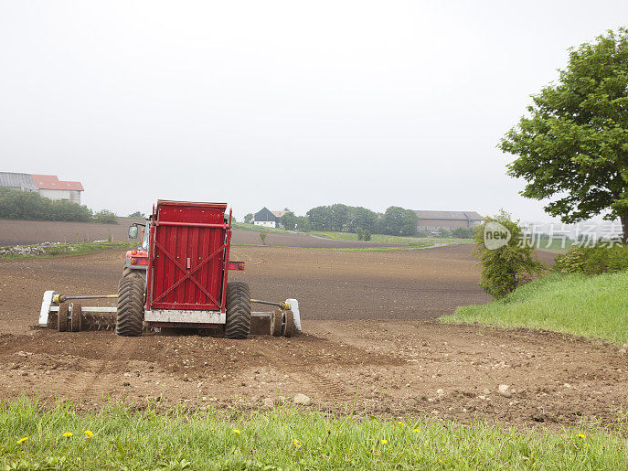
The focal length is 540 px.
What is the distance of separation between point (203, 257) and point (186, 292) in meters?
0.80

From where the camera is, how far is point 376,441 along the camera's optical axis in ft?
15.1

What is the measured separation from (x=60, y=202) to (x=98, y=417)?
63.3 metres

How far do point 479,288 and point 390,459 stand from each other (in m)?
27.5

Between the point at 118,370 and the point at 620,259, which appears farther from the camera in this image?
the point at 620,259

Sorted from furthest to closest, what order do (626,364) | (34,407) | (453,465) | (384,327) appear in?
(384,327) > (626,364) > (34,407) > (453,465)

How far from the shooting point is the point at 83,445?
14.5 feet

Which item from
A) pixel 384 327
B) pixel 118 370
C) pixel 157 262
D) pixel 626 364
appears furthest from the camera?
pixel 384 327

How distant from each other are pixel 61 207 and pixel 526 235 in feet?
181

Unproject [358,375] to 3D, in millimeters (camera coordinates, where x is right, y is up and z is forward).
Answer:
(696, -2171, 8328)

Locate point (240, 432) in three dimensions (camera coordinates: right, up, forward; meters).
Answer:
(-0.65, -1.75, 4.79)

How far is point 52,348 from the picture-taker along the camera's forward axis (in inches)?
358

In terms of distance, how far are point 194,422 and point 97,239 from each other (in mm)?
49558

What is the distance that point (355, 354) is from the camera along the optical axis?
10.3 m

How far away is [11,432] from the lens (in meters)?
4.73

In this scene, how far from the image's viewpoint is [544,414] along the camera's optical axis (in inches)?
239

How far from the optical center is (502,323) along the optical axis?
16116mm

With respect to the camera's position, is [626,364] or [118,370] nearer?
[118,370]

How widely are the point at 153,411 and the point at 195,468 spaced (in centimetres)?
166

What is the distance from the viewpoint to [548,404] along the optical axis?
6635mm

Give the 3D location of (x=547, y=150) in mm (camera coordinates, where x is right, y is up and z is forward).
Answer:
(10514, 3833, 24086)

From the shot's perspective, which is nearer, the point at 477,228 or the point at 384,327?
the point at 384,327

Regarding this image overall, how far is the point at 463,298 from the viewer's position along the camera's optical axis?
25.7 meters
